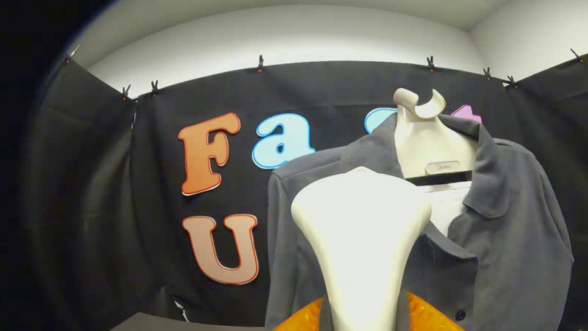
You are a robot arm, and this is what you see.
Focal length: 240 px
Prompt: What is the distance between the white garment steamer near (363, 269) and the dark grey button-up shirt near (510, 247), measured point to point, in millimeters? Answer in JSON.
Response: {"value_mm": 245}

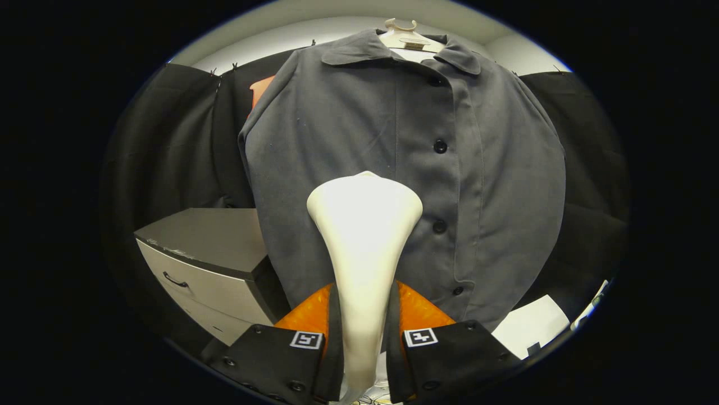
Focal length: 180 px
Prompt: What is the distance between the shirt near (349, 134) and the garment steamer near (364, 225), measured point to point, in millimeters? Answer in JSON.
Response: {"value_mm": 116}

